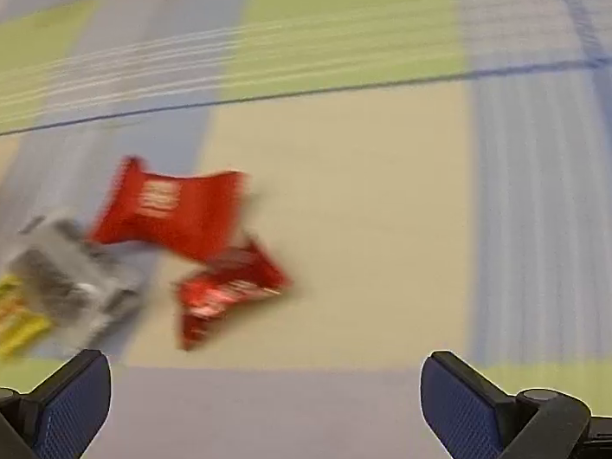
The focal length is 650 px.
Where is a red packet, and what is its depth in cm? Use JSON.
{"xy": [183, 215], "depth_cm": 30.2}
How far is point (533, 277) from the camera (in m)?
0.244
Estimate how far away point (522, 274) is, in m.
0.246
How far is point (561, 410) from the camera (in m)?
0.085
